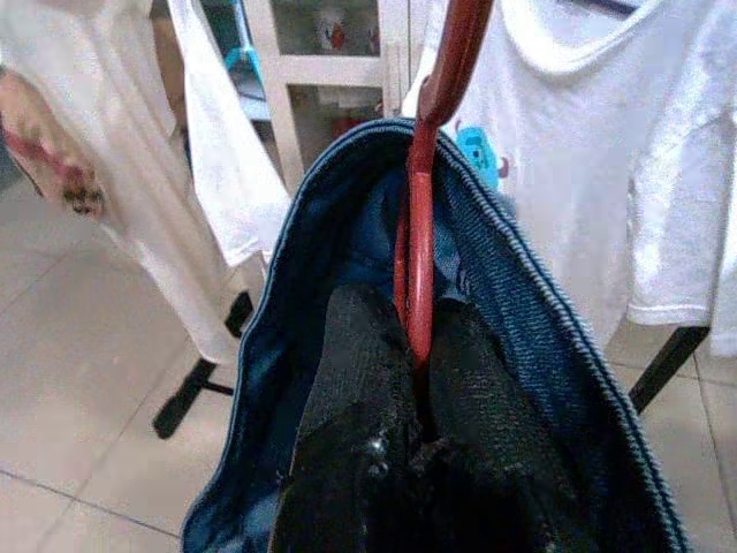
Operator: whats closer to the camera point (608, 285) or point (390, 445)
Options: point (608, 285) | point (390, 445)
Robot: point (390, 445)
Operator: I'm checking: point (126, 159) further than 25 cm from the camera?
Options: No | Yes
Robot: Yes
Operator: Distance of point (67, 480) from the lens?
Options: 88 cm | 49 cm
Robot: 88 cm
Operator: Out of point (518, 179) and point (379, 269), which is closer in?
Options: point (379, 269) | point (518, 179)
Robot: point (379, 269)
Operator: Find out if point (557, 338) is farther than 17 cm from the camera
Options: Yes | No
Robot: No
